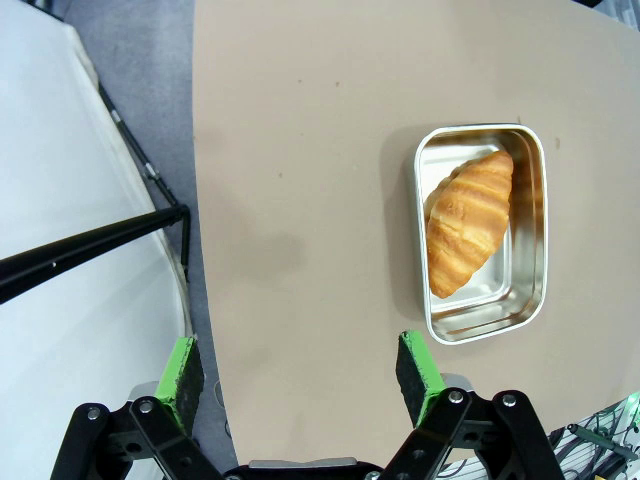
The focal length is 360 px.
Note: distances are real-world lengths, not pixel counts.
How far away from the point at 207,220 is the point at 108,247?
1.005 feet

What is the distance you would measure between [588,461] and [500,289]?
80.3 centimetres

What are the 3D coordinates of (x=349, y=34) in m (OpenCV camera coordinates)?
(0.035, -0.199, 0.298)

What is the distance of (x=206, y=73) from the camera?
11.83 inches

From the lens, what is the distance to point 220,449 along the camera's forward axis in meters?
1.212

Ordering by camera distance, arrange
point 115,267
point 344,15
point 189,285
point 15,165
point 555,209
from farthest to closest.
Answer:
1. point 189,285
2. point 115,267
3. point 15,165
4. point 555,209
5. point 344,15

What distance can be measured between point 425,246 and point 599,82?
322 millimetres

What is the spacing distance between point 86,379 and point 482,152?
30.33 inches

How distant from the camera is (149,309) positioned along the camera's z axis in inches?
35.14

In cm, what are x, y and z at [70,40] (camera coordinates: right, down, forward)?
(-85.5, -73.5, 93.0)

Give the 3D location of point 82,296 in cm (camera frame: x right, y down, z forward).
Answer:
(-48.9, 10.4, 66.4)

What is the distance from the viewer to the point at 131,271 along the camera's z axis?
0.867 meters

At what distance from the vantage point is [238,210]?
328mm

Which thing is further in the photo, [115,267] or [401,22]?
[115,267]

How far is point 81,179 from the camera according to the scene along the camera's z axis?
2.655ft

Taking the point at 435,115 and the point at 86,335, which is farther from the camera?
the point at 86,335

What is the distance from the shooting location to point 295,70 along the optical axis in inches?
11.95

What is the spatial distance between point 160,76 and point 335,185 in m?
0.990

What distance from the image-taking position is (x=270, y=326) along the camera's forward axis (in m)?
0.354

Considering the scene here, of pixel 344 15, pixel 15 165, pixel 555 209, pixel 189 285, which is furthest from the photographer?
pixel 189 285

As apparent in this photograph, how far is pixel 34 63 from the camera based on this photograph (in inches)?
28.36

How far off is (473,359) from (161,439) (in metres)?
0.378

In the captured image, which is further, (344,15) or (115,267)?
(115,267)
